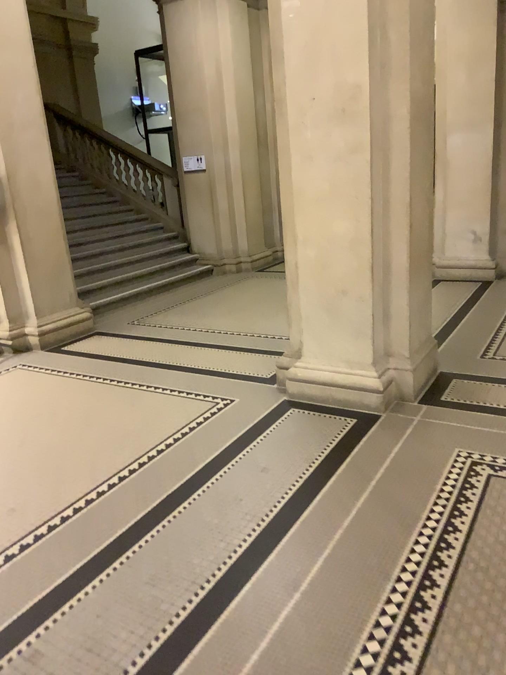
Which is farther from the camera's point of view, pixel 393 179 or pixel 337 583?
pixel 393 179

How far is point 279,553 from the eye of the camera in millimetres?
2379

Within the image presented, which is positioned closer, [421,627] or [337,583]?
[421,627]

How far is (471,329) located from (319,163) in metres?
2.31

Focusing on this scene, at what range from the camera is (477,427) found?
3.32 meters

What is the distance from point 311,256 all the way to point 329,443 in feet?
3.97

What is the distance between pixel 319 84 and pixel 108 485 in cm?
260

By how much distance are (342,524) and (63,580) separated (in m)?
1.22

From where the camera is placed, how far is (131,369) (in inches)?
189

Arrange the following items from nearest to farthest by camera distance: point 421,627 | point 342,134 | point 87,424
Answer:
point 421,627 → point 342,134 → point 87,424

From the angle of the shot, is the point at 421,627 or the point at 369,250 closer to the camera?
the point at 421,627

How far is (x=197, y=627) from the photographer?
203 cm

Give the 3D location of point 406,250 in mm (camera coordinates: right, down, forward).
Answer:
(1010, -522, 3666)

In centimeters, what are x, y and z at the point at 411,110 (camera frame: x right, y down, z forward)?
(95, -131, 334)

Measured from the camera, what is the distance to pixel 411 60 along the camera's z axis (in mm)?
3242

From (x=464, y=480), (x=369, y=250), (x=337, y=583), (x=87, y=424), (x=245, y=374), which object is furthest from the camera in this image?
(x=245, y=374)

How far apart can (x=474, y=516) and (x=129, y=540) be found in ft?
5.14

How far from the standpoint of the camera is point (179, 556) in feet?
7.93

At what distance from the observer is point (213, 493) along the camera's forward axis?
9.44 feet

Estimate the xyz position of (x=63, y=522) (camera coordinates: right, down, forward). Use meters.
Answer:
(-0.92, 0.94, 2.73)

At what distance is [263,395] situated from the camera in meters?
4.11

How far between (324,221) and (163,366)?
79.6 inches

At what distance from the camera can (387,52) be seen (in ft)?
10.6
